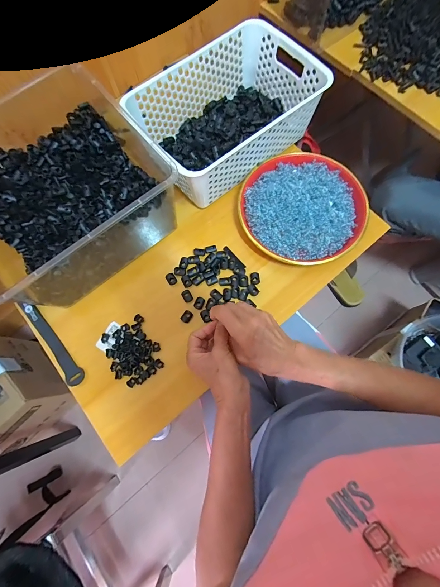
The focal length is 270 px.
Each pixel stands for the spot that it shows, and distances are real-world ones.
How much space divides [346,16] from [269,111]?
32.8 centimetres

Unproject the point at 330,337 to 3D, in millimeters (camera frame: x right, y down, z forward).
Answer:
(384, 153, 935)

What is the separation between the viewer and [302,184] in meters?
0.482

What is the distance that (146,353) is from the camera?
43.5cm

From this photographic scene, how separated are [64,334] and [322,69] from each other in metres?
0.618

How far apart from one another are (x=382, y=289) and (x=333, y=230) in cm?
61.3

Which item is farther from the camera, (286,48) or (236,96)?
(236,96)

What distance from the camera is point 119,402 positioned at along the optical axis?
0.416 m

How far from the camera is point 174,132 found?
54.0cm

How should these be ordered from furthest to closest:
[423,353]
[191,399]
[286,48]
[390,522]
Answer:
[423,353] → [286,48] → [191,399] → [390,522]

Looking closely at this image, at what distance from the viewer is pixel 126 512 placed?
0.823 m

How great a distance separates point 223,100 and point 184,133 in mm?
113

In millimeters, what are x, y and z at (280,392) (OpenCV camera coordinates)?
(117, 192, 522)

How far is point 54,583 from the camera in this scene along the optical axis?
0.505 meters

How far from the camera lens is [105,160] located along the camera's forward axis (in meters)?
0.480

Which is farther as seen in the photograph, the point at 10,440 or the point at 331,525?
the point at 10,440

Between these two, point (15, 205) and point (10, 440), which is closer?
point (15, 205)

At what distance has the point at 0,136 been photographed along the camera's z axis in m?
0.516

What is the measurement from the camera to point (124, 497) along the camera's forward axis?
2.742ft

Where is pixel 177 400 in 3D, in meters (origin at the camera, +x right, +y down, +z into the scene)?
(-0.066, 0.166, 0.417)

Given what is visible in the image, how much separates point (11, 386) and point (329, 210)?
2.666 feet

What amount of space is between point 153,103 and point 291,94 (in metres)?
0.264

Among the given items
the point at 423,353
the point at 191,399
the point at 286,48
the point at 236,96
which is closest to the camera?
the point at 191,399
